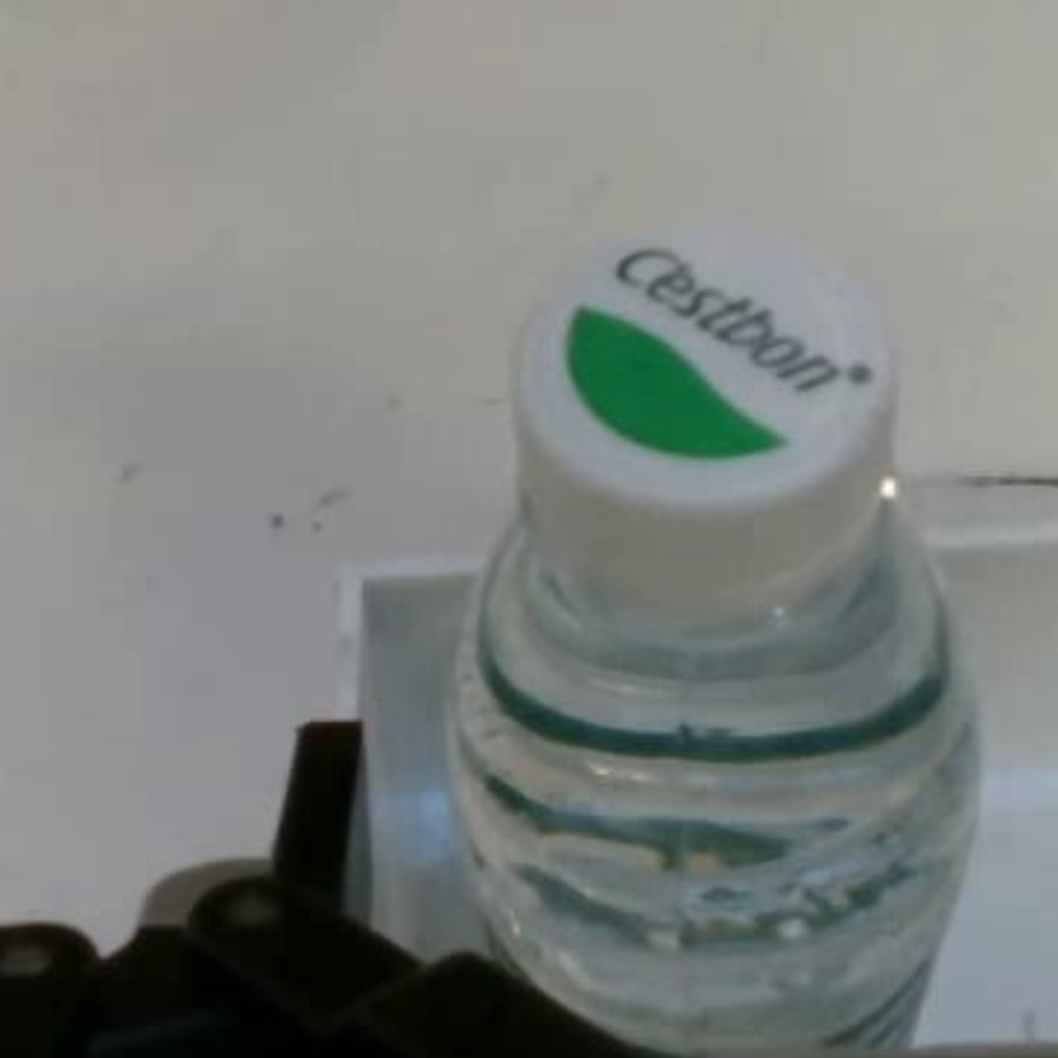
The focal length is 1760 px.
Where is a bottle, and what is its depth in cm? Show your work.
Location: (717, 758)
Opposite edges: (463, 642), (957, 642)
Size in pixels = 957 - 463 = 494 px
Physical size ≈ 5.1 cm
Depth = focal length × physical size / size in pixels = 1760 × 5.1 / 494 = 18.2 cm
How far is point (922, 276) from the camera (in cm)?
39.3
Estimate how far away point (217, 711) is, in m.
0.351
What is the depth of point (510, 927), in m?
0.206
